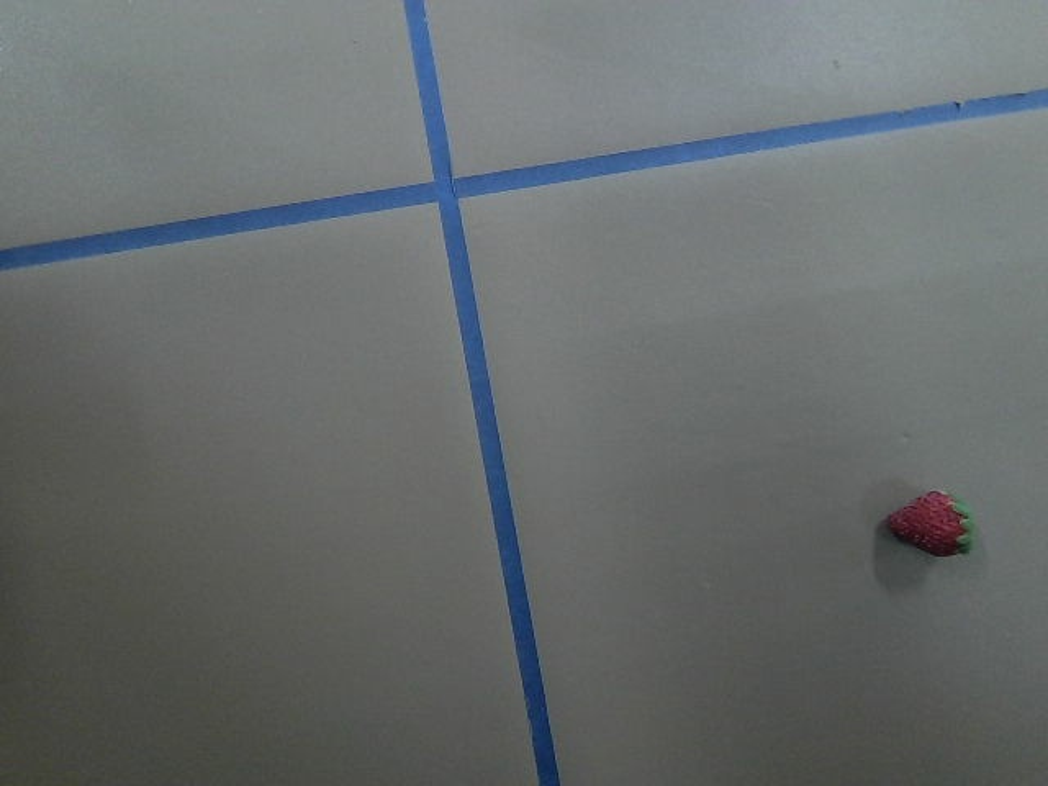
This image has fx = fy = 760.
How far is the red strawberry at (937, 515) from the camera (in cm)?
35.5
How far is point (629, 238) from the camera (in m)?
0.377
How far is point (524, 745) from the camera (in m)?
0.368
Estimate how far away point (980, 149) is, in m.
0.389
